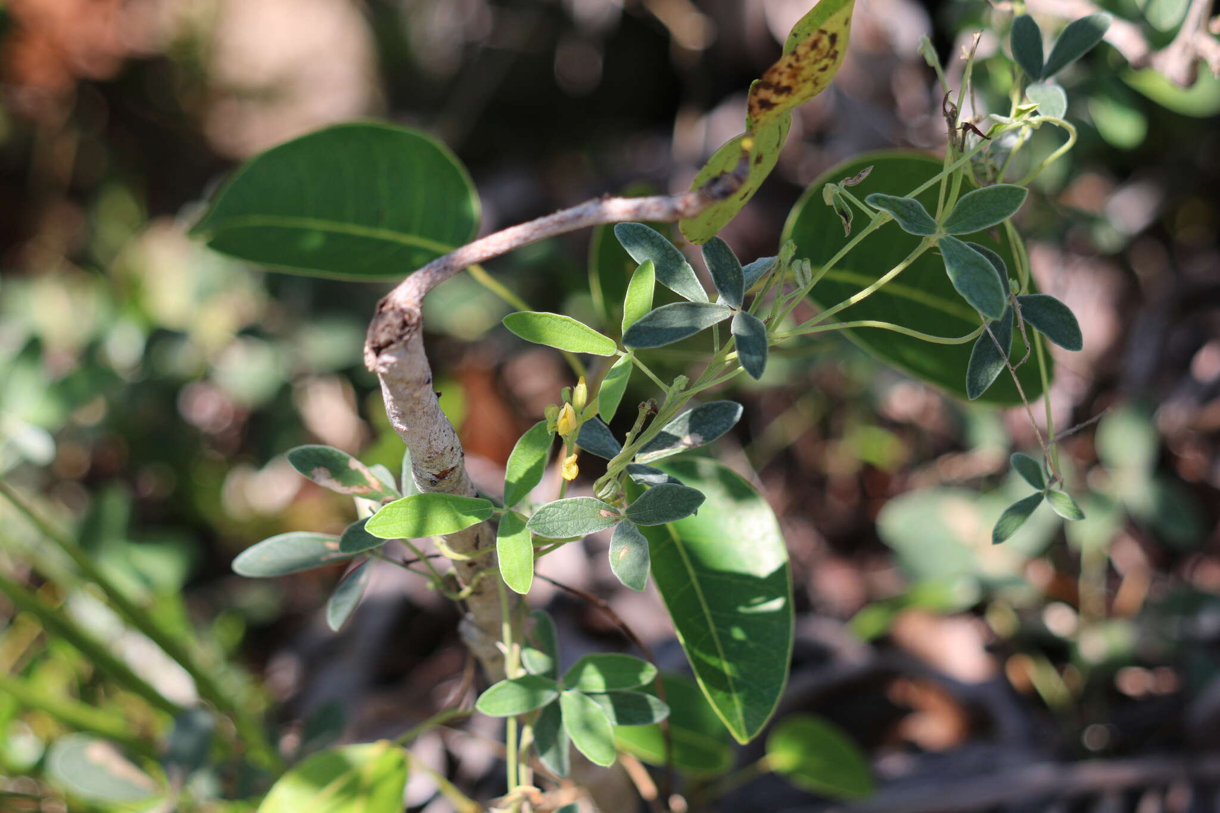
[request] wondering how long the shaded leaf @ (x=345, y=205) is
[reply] About 63 millimetres
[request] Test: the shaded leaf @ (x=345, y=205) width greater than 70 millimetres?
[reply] No
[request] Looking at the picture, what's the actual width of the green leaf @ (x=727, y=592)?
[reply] About 24 millimetres
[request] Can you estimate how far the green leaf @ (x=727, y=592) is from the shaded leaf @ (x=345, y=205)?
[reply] About 119 millimetres
